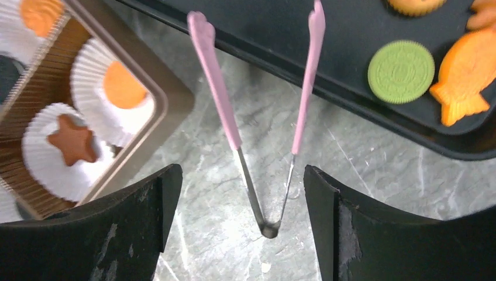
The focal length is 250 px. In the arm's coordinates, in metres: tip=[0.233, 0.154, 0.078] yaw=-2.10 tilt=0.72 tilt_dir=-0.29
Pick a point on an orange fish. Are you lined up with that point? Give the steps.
Orange fish: at (465, 76)
Spot straight below the gripper: (263, 146)
Gap right in the picture ~ 0.137 m
Gap up in the picture ~ 0.056 m
Picture right, in the arm's axes = (cos(yaw), sin(yaw)) = (cos(-2.10), sin(-2.10)) = (-0.505, -0.863)
Picture up, in the arm's axes = (-sin(yaw), cos(yaw)) = (0.863, -0.505)
Move = gap right * picture right + gap up * picture up = 0.137 * (-0.505, -0.863) + 0.056 * (0.863, -0.505) = (-0.021, -0.147) m
Target = tip + move = (0.233, 0.154) + (-0.021, -0.147) = (0.212, 0.007) m
Length of the move = sqrt((-0.021)**2 + (-0.147)**2) = 0.148 m
Lined up (within 0.02 m)? 0.148 >= 0.02, so no
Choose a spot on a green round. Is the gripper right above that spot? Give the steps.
Green round: at (401, 71)
Spot straight below the gripper: (263, 146)
Gap right in the picture ~ 0.101 m
Gap up in the picture ~ 0.060 m
Picture right, in the arm's axes = (cos(yaw), sin(yaw)) = (cos(-2.10), sin(-2.10)) = (-0.505, -0.863)
Picture up, in the arm's axes = (-sin(yaw), cos(yaw)) = (0.863, -0.505)
Move = gap right * picture right + gap up * picture up = 0.101 * (-0.505, -0.863) + 0.060 * (0.863, -0.505) = (0.001, -0.117) m
Target = tip + move = (0.233, 0.154) + (0.001, -0.117) = (0.234, 0.037) m
Length of the move = sqrt(0.001**2 + (-0.117)**2) = 0.117 m
Lined up (within 0.02 m)? 0.117 >= 0.02, so no
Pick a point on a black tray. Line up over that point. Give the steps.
Black tray: at (351, 35)
Spot straight below the gripper: (263, 146)
Gap right in the picture ~ 0.066 m
Gap up in the picture ~ 0.089 m
Picture right, in the arm's axes = (cos(yaw), sin(yaw)) = (cos(-2.10), sin(-2.10)) = (-0.505, -0.863)
Picture up, in the arm's axes = (-sin(yaw), cos(yaw)) = (0.863, -0.505)
Move = gap right * picture right + gap up * picture up = 0.066 * (-0.505, -0.863) + 0.089 * (0.863, -0.505) = (0.043, -0.102) m
Target = tip + move = (0.233, 0.154) + (0.043, -0.102) = (0.276, 0.052) m
Length of the move = sqrt(0.043**2 + (-0.102)**2) = 0.111 m
Lined up before the move (within 0.02 m)? 0.111 >= 0.02, so no
